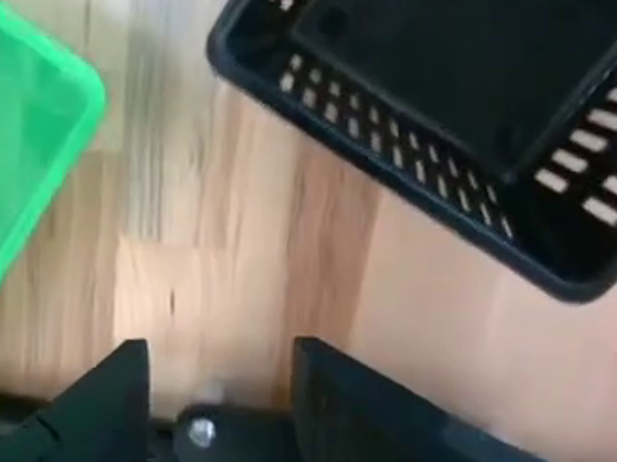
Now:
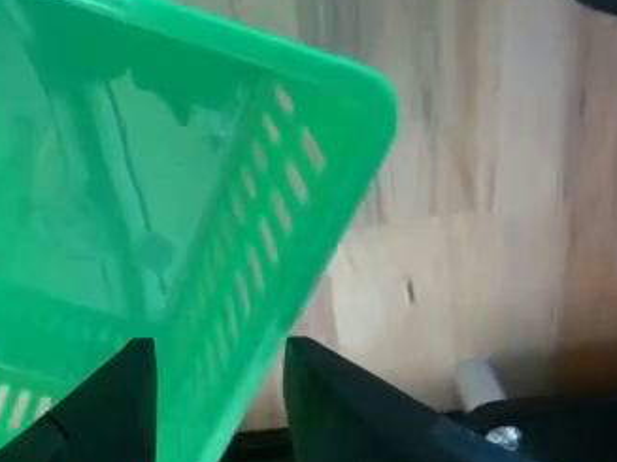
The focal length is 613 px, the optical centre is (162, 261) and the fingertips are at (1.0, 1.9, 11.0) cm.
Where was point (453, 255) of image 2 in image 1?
[206, 282]
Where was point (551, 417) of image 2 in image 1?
[241, 419]
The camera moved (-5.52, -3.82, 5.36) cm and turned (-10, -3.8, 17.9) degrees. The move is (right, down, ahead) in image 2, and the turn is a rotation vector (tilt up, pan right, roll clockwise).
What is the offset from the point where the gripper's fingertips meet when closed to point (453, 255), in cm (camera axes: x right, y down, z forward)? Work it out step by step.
Match in image 1: (206, 282)
Lens distortion: small
With the camera's turn undone = (206, 282) rotated by (10, 3.8, -17.9) degrees = (235, 155)
Parallax in x = 235 - 453 = -218 px
Pixels from centre = 235 - 162 = 73 px
Depth = (focal length * move right - pixels from centre * move ahead) / parallax = (613 * (-5.52) - 73 * 5.36) / (-218) = (-3383.76 - 391.28) / (-218) = -3775.04 / (-218) = 17.3 cm
Right of the camera = (x - centre x) * depth / focal length = (453 - 162) * 17.3 / 613 = 8.2 cm
Down from the camera = (y - centre y) * depth / focal length = (255 - 261) * 17.3 / 613 = -0.2 cm
From the fingertips = (right, down, depth) - fingertips = (8.2, -0.2, 17.3) - (1.0, 1.9, 11.0) = (7.2, -2.1, 6.3) cm
Would closing now pinch that exact spot? no
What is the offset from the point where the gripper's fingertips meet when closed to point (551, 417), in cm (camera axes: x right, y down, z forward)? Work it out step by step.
Match in image 1: (241, 419)
Lens distortion: small
With the camera's turn undone = (241, 419) rotated by (10, 3.8, -17.9) degrees = (308, 274)
Parallax in x = 308 - 551 = -243 px
Pixels from centre = 308 - 162 = 146 px
Depth = (focal length * move right - pixels from centre * move ahead) / parallax = (613 * (-5.52) - 146 * 5.36) / (-243) = (-3383.76 - 782.56) / (-243) = -4166.32 / (-243) = 17.1 cm
Right of the camera ~ 11.0 cm
Down from the camera ~ 4.4 cm
From the fingertips = (right, down, depth) - fingertips = (11.0, 4.4, 17.1) - (1.0, 1.9, 11.0) = (10.0, 2.5, 6.1) cm
Would closing now pinch that exact spot? no
